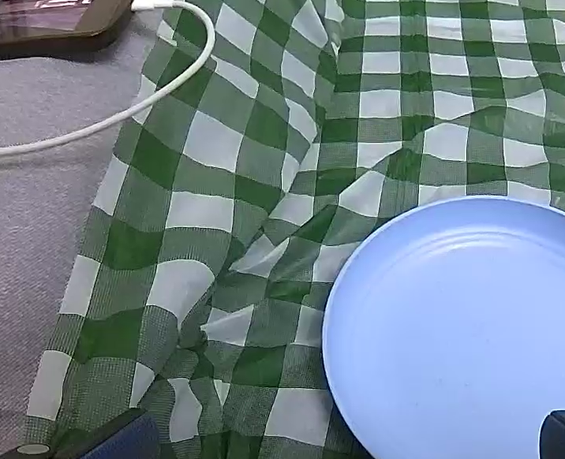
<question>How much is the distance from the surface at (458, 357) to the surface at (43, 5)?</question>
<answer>Approximately 30.7 centimetres</answer>
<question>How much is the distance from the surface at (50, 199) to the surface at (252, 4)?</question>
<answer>Approximately 24.3 centimetres</answer>
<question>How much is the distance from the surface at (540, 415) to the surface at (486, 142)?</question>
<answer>Approximately 21.4 centimetres</answer>
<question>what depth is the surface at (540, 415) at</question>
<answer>Approximately 28.1 centimetres</answer>
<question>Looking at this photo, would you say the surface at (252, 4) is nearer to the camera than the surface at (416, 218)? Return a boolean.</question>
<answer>False</answer>
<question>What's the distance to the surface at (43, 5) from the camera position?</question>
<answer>Approximately 29.8 centimetres</answer>
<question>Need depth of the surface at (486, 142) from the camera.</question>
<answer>Approximately 41.6 centimetres</answer>
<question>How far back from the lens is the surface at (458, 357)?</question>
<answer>Approximately 30.9 centimetres</answer>
